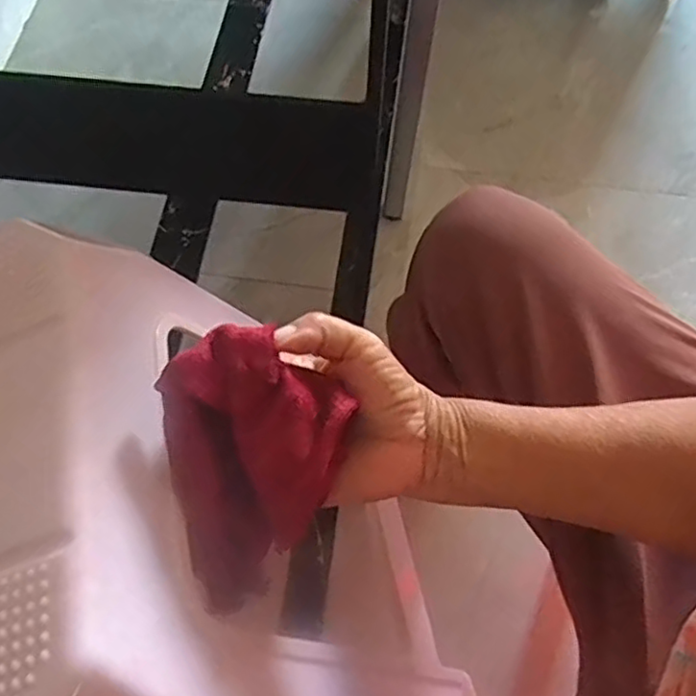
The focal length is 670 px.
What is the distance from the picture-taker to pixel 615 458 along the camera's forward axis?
12.85 inches

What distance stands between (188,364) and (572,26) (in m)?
1.16

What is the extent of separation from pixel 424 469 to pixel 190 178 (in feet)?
1.67

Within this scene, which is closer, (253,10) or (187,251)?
(187,251)

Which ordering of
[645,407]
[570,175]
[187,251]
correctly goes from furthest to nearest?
[570,175] → [187,251] → [645,407]

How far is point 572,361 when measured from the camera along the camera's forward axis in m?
0.41

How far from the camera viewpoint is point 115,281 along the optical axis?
37.4cm

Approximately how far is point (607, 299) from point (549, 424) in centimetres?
13.2

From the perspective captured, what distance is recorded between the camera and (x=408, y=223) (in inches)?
40.04

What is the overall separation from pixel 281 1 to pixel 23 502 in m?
1.09

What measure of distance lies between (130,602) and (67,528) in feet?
0.13

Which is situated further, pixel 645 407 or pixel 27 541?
pixel 645 407

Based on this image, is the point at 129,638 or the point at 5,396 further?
the point at 5,396

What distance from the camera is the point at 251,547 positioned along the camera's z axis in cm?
33.9

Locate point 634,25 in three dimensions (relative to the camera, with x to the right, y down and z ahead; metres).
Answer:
(0.539, -0.608, 1.269)

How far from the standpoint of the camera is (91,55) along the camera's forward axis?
1.23 meters

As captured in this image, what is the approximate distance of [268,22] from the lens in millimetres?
1171

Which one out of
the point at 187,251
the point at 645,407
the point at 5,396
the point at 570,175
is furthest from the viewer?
the point at 570,175

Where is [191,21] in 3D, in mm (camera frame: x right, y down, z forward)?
(-286, -597, 1228)

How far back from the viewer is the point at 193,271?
3.208 ft

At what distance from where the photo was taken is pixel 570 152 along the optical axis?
1.08 m

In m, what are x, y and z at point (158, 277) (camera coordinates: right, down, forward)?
(-0.119, -0.044, 0.423)

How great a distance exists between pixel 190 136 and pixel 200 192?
2.90 inches
